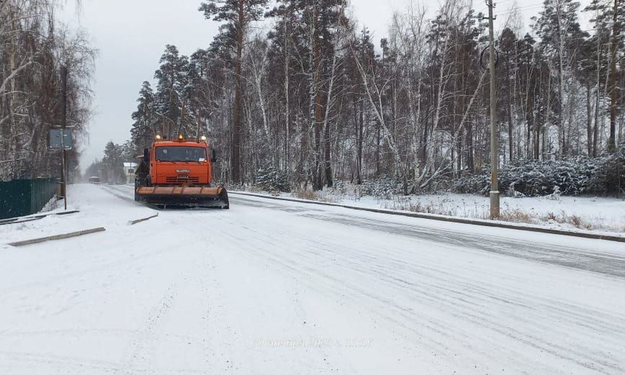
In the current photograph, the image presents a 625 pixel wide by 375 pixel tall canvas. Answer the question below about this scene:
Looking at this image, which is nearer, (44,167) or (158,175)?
(158,175)

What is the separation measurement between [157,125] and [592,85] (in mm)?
55437

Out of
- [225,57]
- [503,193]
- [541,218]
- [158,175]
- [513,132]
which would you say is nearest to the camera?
[541,218]

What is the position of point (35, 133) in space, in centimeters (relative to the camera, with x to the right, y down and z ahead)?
(-1591, -313, 2197)

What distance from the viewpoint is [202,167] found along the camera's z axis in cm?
1620

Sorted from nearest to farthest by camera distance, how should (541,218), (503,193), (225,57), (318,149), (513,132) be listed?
(541,218) < (503,193) < (318,149) < (225,57) < (513,132)

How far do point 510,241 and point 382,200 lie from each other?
13315 millimetres

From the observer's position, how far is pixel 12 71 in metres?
16.8

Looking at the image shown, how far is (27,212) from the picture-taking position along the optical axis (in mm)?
12977

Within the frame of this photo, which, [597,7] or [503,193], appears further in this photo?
[597,7]

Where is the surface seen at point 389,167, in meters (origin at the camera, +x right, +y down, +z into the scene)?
(6.38, -1.61, 31.52)

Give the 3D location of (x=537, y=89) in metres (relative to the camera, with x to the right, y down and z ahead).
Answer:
(23.89, -10.41, 40.53)

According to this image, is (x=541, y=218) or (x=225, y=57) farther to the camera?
(x=225, y=57)

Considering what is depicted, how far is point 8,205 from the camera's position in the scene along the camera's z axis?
11578 millimetres

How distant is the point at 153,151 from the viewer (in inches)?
631

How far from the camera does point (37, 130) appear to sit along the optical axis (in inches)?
866

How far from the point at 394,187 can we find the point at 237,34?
1822 cm

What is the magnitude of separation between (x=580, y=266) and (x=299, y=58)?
24783 mm

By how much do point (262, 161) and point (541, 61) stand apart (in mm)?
28678

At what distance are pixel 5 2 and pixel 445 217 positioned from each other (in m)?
17.7

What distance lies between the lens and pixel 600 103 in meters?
43.5

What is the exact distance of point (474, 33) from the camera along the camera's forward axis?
33.8 metres

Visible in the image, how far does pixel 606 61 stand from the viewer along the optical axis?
3198cm
